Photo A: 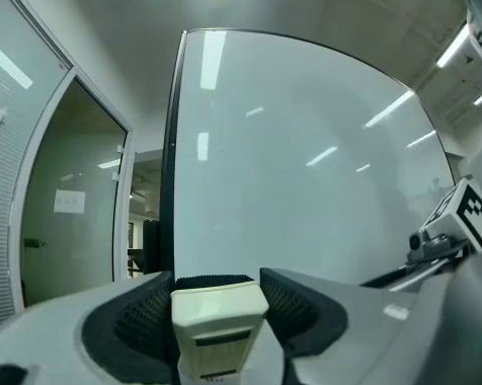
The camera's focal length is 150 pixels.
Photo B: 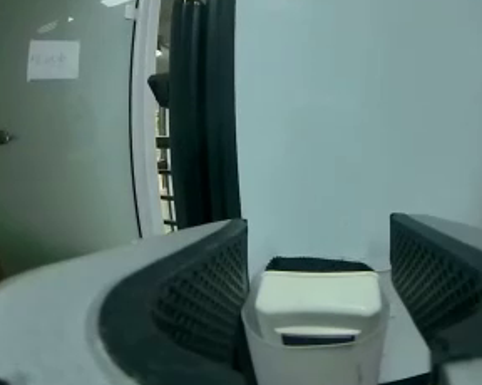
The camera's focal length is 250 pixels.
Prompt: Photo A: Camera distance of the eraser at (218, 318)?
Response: Its depth is about 2.2 inches.

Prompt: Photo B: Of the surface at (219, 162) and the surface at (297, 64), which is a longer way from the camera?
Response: Looks like the surface at (219, 162).

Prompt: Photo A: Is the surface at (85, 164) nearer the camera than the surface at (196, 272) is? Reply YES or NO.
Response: NO.

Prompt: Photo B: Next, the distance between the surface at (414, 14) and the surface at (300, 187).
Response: roughly 5.6 inches

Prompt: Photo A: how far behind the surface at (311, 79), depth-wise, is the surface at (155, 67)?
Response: 36.2 inches farther.

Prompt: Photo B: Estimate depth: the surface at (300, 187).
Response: Looks like 6.3 inches.

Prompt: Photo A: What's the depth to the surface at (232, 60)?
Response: Roughly 11.6 inches.

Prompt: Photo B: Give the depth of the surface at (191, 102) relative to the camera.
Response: I'd estimate 5.7 inches.

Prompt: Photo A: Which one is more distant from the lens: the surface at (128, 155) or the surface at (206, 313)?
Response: The surface at (128, 155), I'd say.

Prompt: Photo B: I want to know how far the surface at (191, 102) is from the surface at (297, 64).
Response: 2.7 inches

